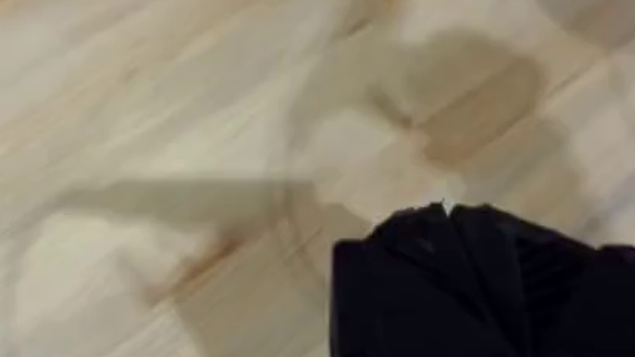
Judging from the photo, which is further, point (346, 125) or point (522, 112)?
point (522, 112)

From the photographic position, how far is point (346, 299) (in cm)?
15.0

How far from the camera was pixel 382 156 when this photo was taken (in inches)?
16.97

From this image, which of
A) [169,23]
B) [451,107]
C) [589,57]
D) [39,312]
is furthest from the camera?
[589,57]

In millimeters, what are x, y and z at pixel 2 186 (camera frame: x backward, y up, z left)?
(-372, -5, 208)

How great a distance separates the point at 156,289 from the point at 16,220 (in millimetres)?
102

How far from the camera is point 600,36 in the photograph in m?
0.491

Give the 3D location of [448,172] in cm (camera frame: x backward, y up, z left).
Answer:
(-44.1, 0.5, -10.3)

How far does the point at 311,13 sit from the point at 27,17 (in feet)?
0.663

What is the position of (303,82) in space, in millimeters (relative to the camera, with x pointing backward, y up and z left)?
(-426, 73, 10)

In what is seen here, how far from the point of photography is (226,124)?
408mm

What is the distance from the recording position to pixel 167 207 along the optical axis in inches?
15.44

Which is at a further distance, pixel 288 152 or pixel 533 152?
pixel 533 152

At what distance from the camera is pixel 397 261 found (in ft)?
0.531

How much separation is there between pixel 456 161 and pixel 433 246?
0.953 ft

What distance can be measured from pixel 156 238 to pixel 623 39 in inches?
16.88

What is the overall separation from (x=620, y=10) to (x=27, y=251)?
0.518 metres

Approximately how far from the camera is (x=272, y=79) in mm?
421

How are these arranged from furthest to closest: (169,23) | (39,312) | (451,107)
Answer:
(451,107), (169,23), (39,312)

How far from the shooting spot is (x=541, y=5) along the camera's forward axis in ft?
1.582

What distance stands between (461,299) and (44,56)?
35.1cm

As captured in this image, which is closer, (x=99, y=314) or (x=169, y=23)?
(x=99, y=314)

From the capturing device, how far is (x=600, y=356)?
12.5 cm
